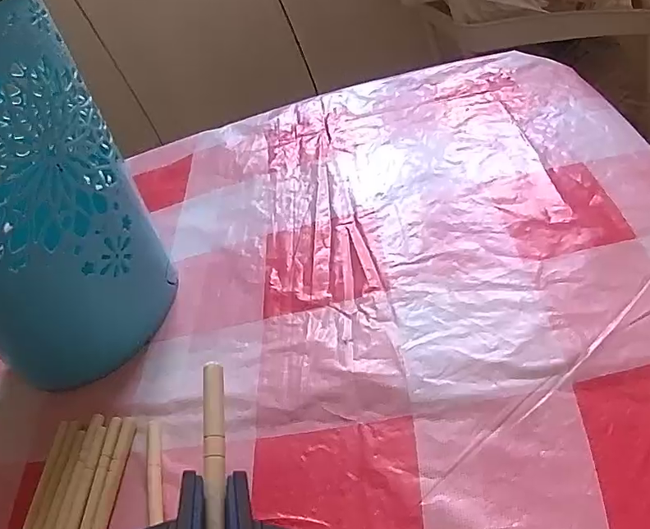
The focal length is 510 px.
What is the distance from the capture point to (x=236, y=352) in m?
0.199

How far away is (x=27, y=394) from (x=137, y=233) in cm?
10.2

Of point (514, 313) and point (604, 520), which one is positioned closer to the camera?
point (604, 520)

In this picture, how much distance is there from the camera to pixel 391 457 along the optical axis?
0.488ft

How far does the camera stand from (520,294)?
18.1 centimetres

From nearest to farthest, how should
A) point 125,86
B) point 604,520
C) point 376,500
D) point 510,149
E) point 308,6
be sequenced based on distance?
point 604,520 → point 376,500 → point 510,149 → point 308,6 → point 125,86

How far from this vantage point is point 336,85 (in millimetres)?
1000

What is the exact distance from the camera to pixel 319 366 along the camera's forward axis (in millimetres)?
182

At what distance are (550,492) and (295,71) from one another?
979 mm

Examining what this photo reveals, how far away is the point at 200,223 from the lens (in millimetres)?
277

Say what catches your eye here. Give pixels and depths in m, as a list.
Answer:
- checked cloth (538, 390): 0.151 m

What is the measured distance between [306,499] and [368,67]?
95.0cm

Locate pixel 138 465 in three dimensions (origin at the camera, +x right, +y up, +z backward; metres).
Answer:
(-0.069, -0.074, -0.168)

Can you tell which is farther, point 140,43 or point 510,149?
point 140,43

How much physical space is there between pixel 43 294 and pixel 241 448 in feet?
0.318

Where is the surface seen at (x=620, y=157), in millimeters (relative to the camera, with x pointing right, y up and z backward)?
(151, 61, -222)

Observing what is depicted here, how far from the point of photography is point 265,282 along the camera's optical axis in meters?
0.226

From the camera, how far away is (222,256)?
24.9 centimetres
